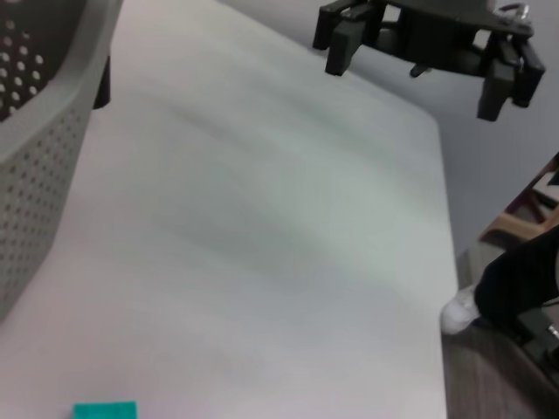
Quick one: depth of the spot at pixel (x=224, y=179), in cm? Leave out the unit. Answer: 46.2
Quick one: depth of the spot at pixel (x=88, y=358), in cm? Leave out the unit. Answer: 29.9
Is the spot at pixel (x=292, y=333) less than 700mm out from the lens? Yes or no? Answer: yes
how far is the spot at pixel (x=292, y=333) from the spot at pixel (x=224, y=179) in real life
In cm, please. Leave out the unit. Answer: 15.6
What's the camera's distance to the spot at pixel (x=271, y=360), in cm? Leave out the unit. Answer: 34.9
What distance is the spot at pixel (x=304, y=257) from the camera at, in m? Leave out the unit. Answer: 0.433
